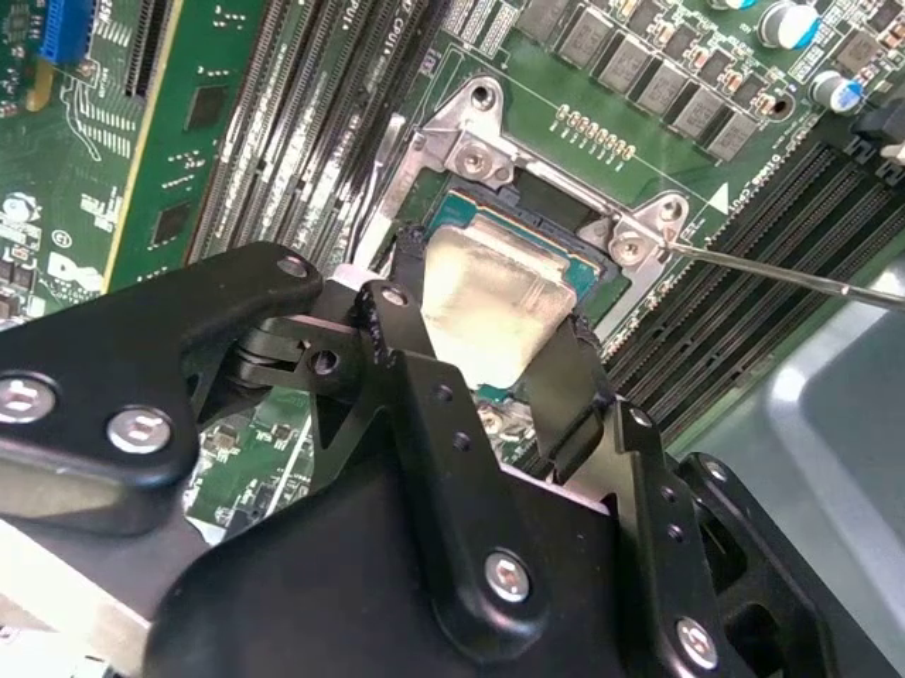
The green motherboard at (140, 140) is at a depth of 104 millimeters.
